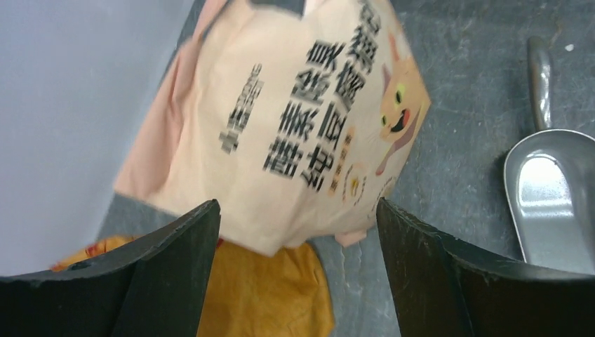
**Question:** how far till the fingertips are even with the silver metal scoop
**Answer:** about 120 mm

**Question:** Tell me the sideways offset of the silver metal scoop relative to the end effector.
**Answer:** right: 255 mm

